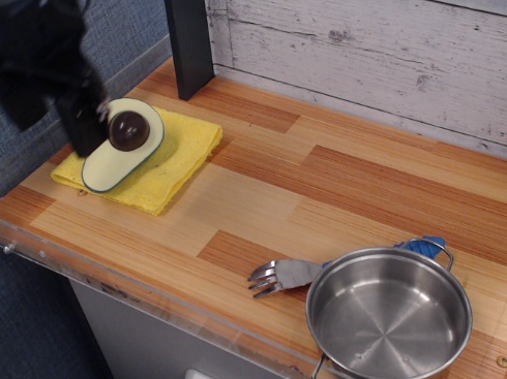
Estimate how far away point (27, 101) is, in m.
0.413
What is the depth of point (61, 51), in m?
0.365
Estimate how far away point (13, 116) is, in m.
0.408
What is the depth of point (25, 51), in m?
0.346
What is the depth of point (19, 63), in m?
0.357
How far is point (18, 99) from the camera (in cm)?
40.6
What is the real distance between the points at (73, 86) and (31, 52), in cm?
2.8
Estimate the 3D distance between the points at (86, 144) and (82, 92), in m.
0.037
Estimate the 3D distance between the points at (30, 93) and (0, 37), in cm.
6.9
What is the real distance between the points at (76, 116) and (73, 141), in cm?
2.7
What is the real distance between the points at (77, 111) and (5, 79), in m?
0.066
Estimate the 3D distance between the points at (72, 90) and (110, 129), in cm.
4.6
